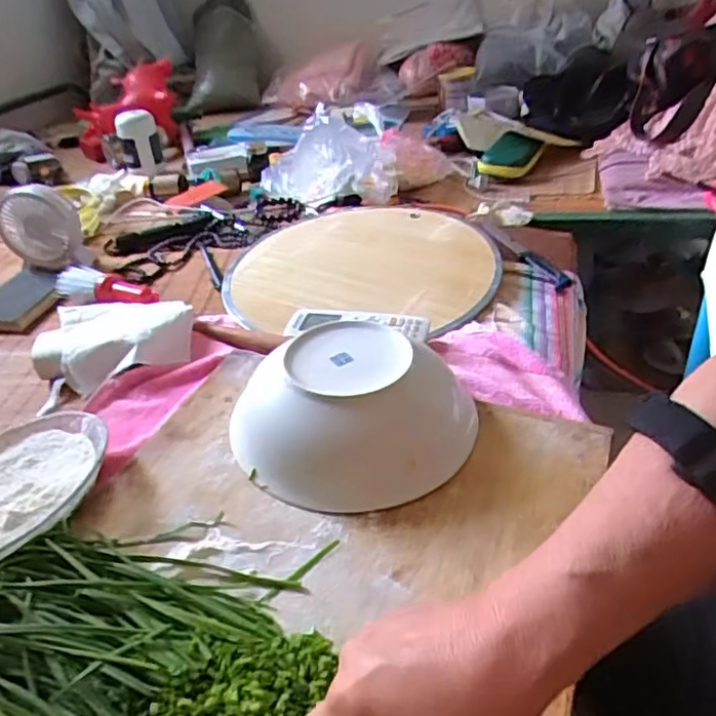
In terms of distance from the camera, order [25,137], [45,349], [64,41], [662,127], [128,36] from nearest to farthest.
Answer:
[45,349], [662,127], [25,137], [128,36], [64,41]

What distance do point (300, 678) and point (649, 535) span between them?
0.218m

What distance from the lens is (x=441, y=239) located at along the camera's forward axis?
846mm

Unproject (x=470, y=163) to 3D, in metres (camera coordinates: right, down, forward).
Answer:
(0.219, -0.379, 1.258)

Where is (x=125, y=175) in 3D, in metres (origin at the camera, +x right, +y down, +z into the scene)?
(-0.471, -0.369, 1.307)

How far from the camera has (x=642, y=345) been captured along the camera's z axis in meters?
1.304

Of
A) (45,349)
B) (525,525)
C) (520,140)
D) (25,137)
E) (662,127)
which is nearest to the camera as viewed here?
(525,525)

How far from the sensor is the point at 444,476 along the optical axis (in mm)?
507

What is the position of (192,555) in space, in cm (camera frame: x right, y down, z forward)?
(-11.8, 14.1, 46.0)

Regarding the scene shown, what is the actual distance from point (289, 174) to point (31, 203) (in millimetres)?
403

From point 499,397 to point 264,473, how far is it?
232 millimetres

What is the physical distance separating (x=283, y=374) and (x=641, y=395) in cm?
96.5

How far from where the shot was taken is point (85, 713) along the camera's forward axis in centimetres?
35.4

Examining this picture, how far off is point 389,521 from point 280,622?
0.106 meters

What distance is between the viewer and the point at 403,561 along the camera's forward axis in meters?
0.449

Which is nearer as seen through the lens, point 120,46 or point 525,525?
point 525,525

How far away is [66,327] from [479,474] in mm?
480

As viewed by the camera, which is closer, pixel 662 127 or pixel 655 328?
pixel 662 127

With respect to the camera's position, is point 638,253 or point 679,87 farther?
point 638,253

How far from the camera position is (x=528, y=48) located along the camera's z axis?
1738 mm

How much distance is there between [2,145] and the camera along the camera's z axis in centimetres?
143.4

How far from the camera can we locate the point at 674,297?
133.0 centimetres

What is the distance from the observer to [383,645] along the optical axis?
11.35 inches
